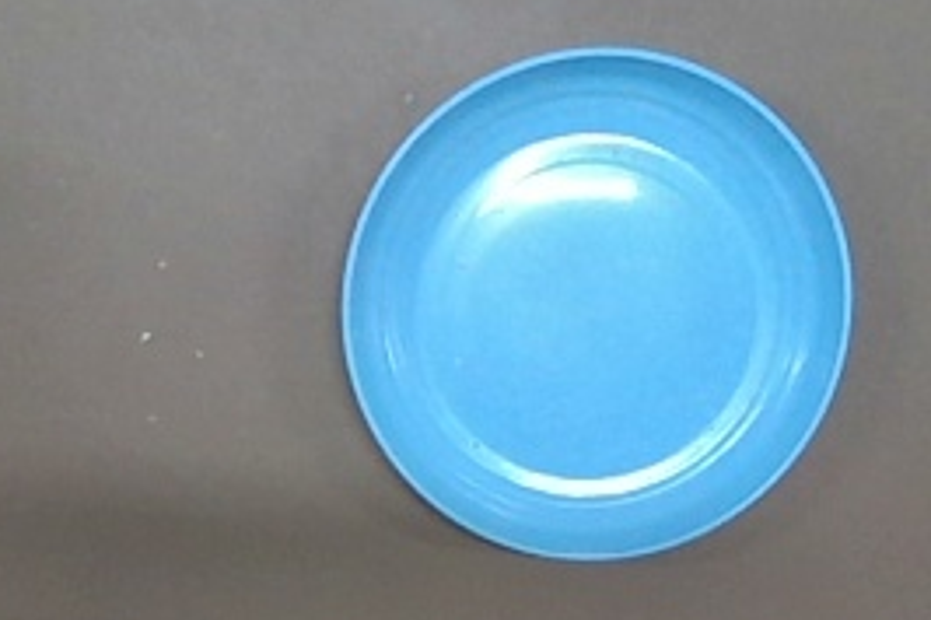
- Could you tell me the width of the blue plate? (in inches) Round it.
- 8 in.
